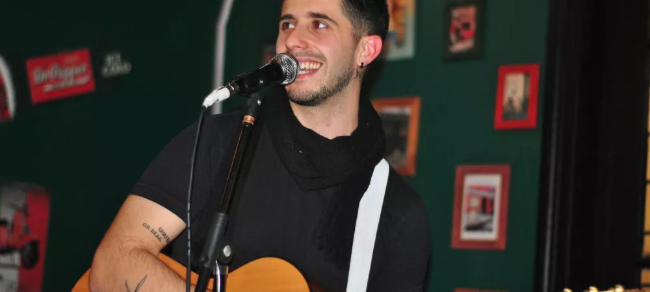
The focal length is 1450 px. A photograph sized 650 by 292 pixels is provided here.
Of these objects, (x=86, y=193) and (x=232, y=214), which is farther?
(x=86, y=193)

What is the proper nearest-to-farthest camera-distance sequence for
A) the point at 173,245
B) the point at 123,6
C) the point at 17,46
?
1. the point at 173,245
2. the point at 17,46
3. the point at 123,6

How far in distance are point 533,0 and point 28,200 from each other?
2.17 metres

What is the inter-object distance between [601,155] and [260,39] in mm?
2174

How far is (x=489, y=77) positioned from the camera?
6010 millimetres

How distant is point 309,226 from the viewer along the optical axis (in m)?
4.06

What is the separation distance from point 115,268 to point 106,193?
256 cm

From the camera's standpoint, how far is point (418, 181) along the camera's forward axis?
6.27 m

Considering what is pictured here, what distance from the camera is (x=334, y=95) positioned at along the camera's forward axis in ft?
13.3

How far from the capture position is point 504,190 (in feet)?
19.2

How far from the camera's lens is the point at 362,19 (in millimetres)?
4207

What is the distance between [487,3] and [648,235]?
3.82 ft

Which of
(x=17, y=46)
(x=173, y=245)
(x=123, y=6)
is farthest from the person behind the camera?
(x=123, y=6)

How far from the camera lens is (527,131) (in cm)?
582

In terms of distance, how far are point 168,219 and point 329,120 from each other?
740 millimetres

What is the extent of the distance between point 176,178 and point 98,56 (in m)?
2.28

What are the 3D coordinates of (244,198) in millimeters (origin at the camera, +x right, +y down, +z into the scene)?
(-221, 146, 3999)

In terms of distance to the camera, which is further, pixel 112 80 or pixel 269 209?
pixel 112 80

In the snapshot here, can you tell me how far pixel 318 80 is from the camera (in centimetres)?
390

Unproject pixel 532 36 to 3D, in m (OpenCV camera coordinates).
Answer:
(0.84, -0.45, 5.86)

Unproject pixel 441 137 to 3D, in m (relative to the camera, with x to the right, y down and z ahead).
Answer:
(0.50, -0.03, 6.20)

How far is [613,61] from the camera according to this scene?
5768 mm
